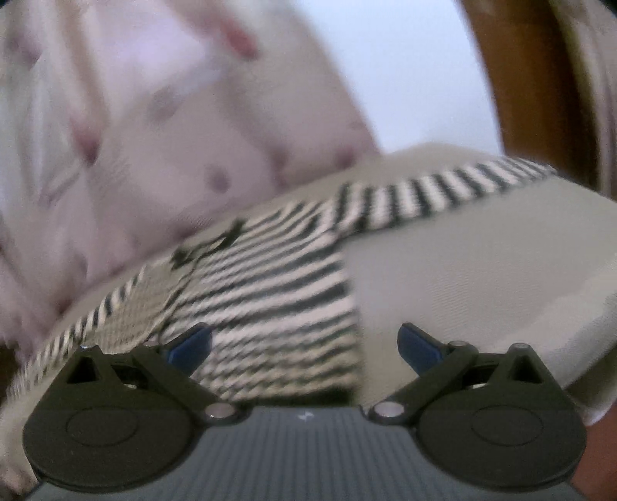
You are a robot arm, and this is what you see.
Relative to the camera, is the beige cushioned seat at (462, 277) nearer than pixel (369, 116)? yes
Which sits further from the lens, pixel (179, 127) or pixel (430, 208)? pixel (179, 127)
Next: depth of pixel (256, 139) minus depth of pixel (465, 318). 0.430 m
Is pixel (280, 324) nearer the camera than pixel (312, 261), or is it the reverse? pixel (280, 324)
Pixel (465, 318) and the beige cushioned seat at (462, 277): distance? 0.049 m
